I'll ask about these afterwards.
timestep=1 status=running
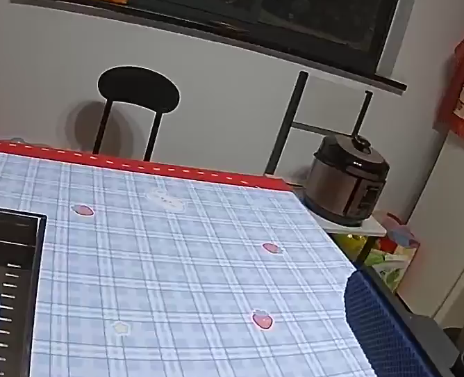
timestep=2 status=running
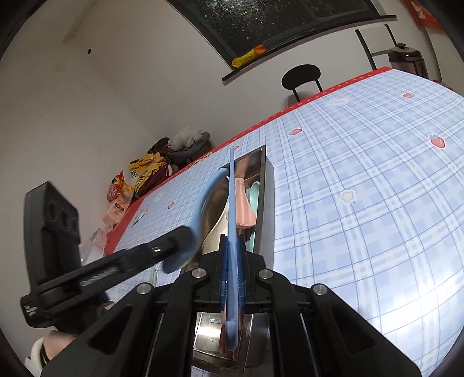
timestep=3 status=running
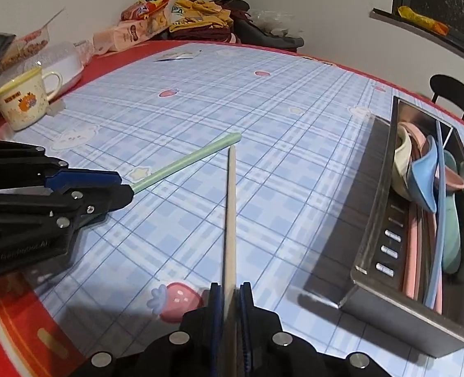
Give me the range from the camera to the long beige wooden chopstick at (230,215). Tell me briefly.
Looks like 17 cm.

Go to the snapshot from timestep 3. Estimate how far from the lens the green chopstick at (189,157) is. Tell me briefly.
21 cm.

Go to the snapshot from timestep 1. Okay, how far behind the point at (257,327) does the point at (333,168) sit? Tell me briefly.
96 cm behind.

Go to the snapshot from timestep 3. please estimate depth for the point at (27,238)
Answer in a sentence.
I'd say 8 cm.

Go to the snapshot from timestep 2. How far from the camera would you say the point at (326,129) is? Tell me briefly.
27 cm or so.

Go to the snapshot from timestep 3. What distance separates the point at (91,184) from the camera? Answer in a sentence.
The point at (91,184) sits about 15 cm away.

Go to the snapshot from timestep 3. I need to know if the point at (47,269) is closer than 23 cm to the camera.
Yes.

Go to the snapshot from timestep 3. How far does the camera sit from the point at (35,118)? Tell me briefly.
Looks like 31 cm.

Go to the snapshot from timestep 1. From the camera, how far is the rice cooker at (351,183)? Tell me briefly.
Roughly 140 cm from the viewpoint.

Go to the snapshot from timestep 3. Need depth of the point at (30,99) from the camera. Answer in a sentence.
The camera is 29 cm from the point at (30,99).

